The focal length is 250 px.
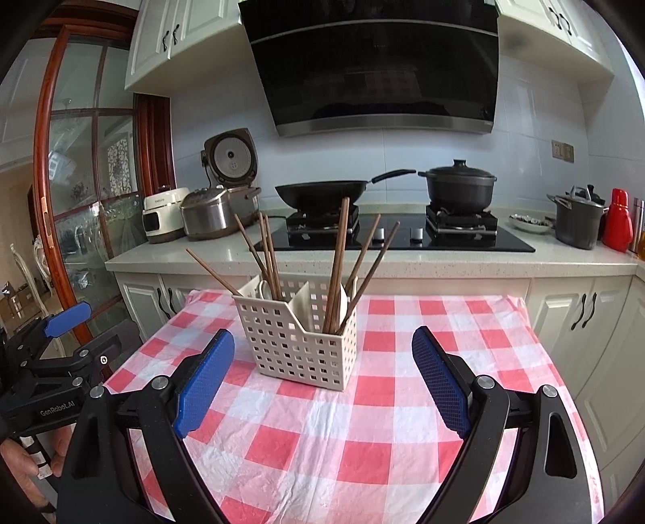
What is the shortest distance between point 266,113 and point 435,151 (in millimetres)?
784

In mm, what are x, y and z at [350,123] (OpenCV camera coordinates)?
(105, -565, 861)

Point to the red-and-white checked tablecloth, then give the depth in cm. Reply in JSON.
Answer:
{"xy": [383, 407], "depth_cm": 28.8}

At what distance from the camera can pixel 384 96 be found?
746 mm

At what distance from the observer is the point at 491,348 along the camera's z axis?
350 mm

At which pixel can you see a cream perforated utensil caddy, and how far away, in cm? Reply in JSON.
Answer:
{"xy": [300, 343], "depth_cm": 30.4}

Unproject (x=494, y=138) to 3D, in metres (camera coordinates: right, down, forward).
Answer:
(0.767, -0.577, 0.810)

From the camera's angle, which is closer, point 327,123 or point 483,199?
point 483,199

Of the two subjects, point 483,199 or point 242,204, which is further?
point 242,204

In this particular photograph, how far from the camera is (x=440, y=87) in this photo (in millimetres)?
661

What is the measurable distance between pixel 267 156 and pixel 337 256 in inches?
38.79

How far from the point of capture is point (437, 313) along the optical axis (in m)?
0.476

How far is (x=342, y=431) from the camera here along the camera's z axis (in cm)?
26.0

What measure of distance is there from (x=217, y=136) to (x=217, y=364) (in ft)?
3.732

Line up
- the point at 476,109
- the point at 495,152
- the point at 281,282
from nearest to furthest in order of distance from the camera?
the point at 281,282 → the point at 476,109 → the point at 495,152

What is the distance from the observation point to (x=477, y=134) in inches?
32.62

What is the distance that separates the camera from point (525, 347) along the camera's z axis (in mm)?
324

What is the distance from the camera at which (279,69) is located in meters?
0.697

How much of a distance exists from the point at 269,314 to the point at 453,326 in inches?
13.71
